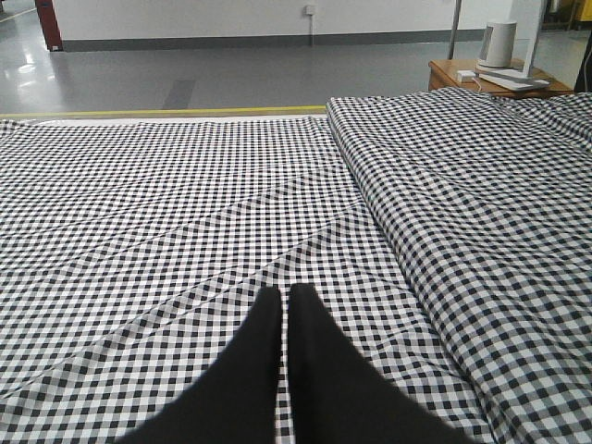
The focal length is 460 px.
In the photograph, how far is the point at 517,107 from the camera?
1.380 metres

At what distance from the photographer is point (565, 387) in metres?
0.496

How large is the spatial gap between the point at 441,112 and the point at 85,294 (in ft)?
3.176

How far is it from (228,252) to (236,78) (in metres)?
3.065

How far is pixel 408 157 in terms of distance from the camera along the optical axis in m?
1.027

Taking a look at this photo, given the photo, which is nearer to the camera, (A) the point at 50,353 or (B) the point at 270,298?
(B) the point at 270,298

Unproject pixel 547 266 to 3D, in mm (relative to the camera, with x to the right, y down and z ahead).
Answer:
(376, 90, 664)

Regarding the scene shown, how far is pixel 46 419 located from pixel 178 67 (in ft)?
12.347

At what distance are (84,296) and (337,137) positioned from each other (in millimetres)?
764

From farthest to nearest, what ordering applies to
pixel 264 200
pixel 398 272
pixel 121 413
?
pixel 264 200, pixel 398 272, pixel 121 413

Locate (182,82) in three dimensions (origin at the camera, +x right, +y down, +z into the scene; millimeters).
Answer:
(-813, -957, 3601)

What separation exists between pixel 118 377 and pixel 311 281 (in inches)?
13.02

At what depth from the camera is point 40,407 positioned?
579mm

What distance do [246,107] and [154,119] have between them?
170.6cm

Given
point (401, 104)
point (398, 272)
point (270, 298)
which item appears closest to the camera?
point (270, 298)

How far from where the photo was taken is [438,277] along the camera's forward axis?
686 millimetres

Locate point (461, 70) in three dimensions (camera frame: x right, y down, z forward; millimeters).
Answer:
(686, -525, 1803)

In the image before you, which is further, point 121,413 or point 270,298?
point 121,413

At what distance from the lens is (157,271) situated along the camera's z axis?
2.677 ft

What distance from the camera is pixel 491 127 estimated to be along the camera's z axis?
3.672 ft

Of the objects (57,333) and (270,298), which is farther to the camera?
(57,333)

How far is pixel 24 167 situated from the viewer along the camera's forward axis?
3.916 ft

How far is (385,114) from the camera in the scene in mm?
1272
